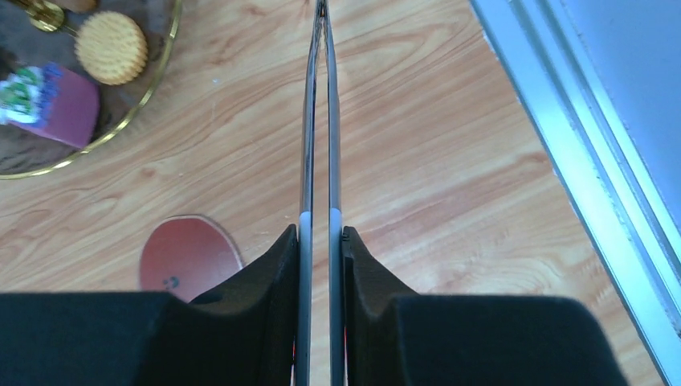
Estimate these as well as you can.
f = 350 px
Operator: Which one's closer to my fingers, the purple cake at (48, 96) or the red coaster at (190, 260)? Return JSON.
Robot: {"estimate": "red coaster"}
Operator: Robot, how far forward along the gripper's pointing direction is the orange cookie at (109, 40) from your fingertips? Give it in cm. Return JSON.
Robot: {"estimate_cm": 15.0}
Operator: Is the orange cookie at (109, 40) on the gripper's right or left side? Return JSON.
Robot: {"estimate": "left"}
